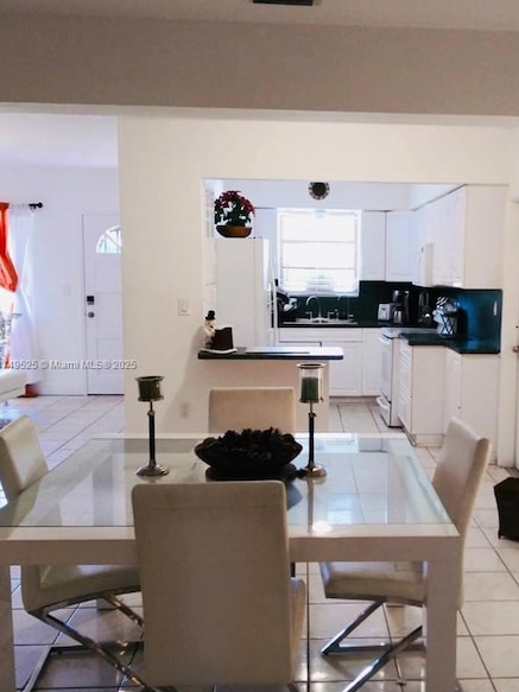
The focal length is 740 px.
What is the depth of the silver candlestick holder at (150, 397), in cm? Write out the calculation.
Edges: (152, 375), (152, 478)
Actual size ≈ 35.3 cm
Size in the image = 478 - 375 = 103 px
Depth = focal length * actual size / size in the image = 740 * 35.3 / 103 = 253.6 cm
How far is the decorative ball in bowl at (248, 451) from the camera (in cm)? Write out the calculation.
Edges: (194, 452), (301, 452)
Actual size ≈ 35.2 cm
Size in the image = 301 - 194 = 107 px
Depth = focal length * actual size / size in the image = 740 * 35.2 / 107 = 243.4 cm
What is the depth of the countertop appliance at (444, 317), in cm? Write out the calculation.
Edges: (445, 298), (445, 337)
Actual size ≈ 35.5 cm
Size in the image = 337 - 298 = 39 px
Depth = focal length * actual size / size in the image = 740 * 35.5 / 39 = 673.6 cm
